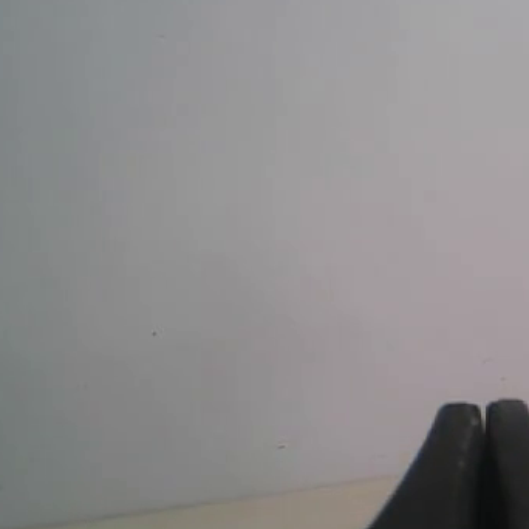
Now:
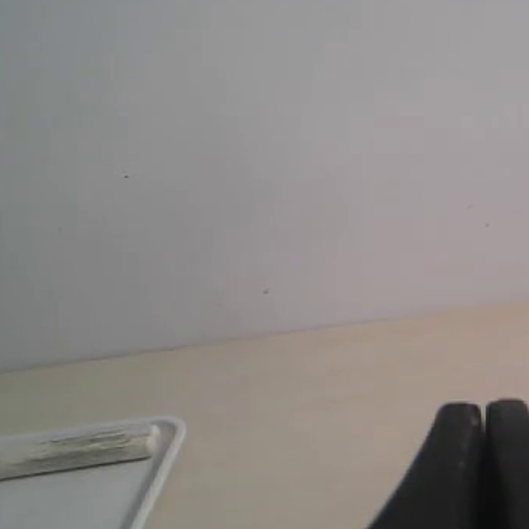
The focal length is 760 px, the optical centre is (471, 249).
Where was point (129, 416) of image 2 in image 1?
out of view
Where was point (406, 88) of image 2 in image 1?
[423, 251]
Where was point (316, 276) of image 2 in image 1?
[331, 432]
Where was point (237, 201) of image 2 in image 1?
[258, 359]
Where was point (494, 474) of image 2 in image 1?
on the gripper
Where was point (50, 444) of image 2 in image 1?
out of view
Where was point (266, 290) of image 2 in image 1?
[282, 447]
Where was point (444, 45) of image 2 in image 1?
[460, 212]
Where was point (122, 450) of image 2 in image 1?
out of view
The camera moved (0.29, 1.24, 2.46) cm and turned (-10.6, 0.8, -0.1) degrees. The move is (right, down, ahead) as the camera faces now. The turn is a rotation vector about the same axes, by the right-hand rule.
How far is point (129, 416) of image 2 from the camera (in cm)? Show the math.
Match in image 1: out of view, so can't triangulate
Estimated depth ≈ 60.5 cm
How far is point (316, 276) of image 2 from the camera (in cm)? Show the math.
Match in image 1: (331, 432)
Lens distortion: small
Corrected for the turn = (331, 432) rotated by (10.6, -0.8, 0.1) degrees = (324, 288)
Disparity in y = 288 − 276 = 12 px
Pixels from centre = 288 − 249 = 39 px
Depth = (focal length × move down − pixels from centre × move ahead) / disparity = (760 × 1.24 − 39 × 2.46) / 12 = (942.4 − 95.94) / 12 = 846.46 / 12 = 70.5 cm
